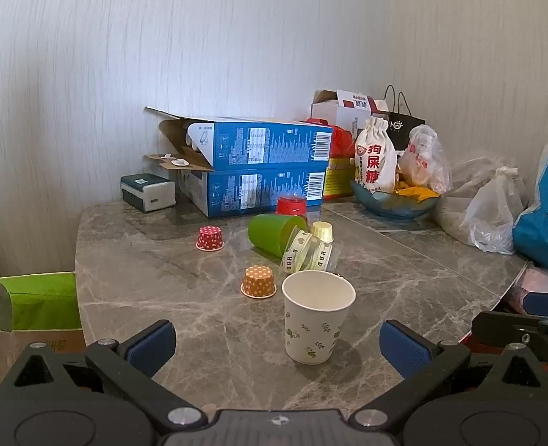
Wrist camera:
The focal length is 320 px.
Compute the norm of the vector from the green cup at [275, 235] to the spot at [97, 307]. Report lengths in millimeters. 289 millimeters
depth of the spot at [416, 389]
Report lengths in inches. 2.5 inches
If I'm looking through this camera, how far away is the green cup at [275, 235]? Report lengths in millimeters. 501 millimeters
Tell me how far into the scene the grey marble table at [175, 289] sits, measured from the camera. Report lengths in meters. 0.426 meters
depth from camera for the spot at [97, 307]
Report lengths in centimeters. 36.7 centimeters
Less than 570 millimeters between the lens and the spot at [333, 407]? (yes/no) yes
